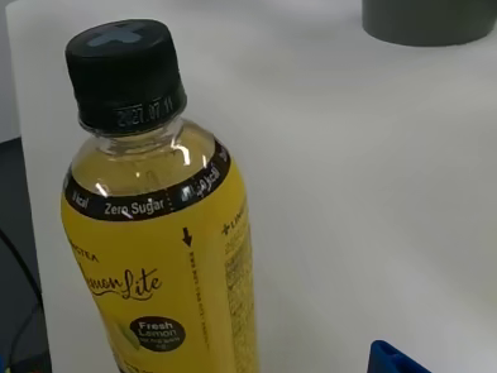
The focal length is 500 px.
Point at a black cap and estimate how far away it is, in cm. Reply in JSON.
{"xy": [133, 76], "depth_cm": 12.9}
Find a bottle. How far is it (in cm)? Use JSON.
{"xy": [158, 225], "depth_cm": 14.4}
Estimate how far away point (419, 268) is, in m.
0.326
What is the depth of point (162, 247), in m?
0.146
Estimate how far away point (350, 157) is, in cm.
43.4
